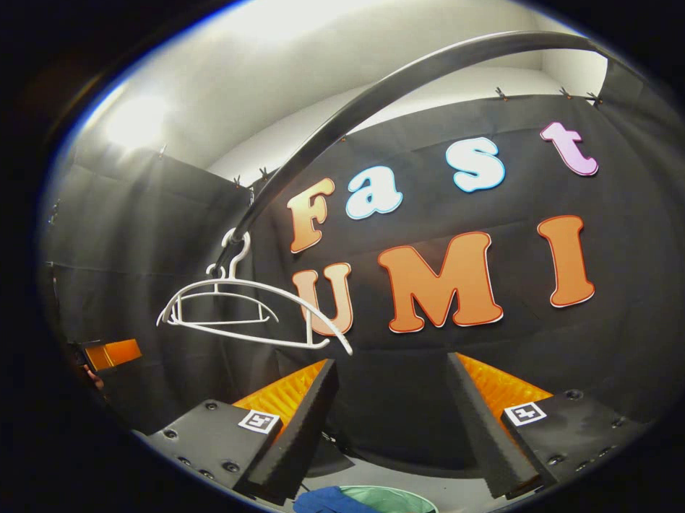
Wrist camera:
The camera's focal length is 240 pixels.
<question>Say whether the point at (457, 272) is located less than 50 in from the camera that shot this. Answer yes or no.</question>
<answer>yes</answer>
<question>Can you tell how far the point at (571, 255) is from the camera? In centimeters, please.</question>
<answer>approximately 39.8 cm</answer>
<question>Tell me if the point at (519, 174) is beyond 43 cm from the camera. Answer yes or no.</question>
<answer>yes</answer>
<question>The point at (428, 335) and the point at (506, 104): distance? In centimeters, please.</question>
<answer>approximately 116.2 cm</answer>
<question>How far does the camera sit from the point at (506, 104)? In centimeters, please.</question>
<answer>approximately 61.8 cm</answer>
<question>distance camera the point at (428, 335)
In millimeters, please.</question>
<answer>approximately 629 mm</answer>
